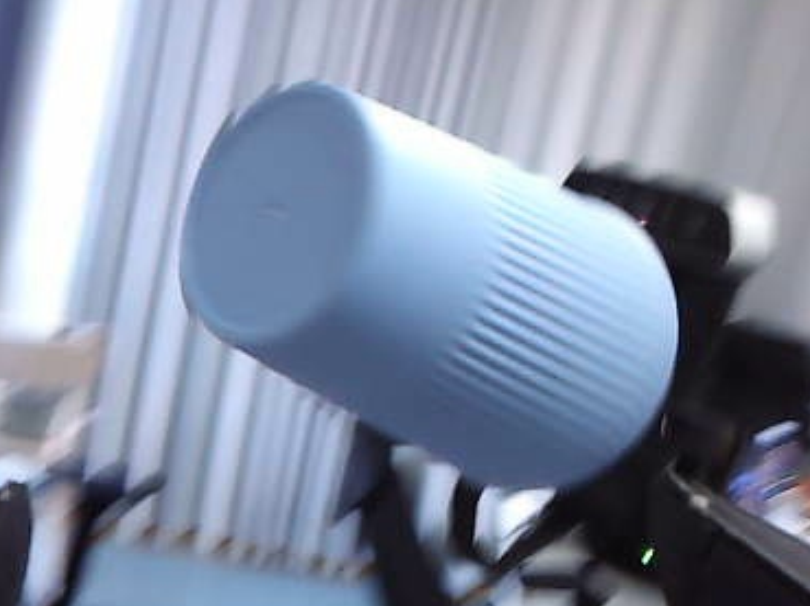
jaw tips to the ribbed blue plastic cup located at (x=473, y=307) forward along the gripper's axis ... 4.1 inches.
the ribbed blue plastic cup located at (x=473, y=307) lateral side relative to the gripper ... Right.
